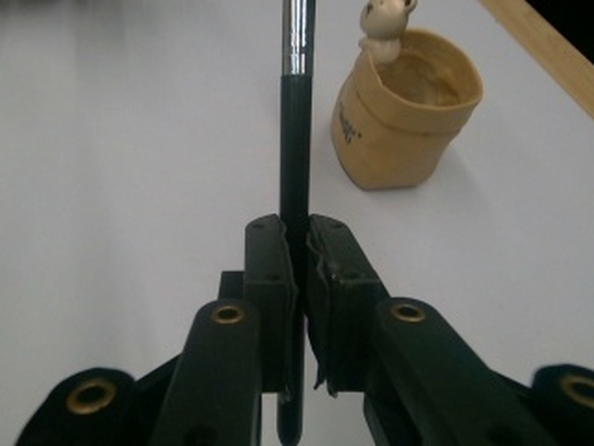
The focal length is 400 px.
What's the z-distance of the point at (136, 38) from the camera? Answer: 33.4 centimetres
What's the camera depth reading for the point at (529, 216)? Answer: 29.8 centimetres
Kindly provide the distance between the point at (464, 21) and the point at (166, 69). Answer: 32.1 centimetres
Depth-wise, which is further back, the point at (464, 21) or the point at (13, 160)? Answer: the point at (464, 21)
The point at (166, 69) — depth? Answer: 31.8 centimetres
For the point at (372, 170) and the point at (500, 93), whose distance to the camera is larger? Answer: the point at (500, 93)
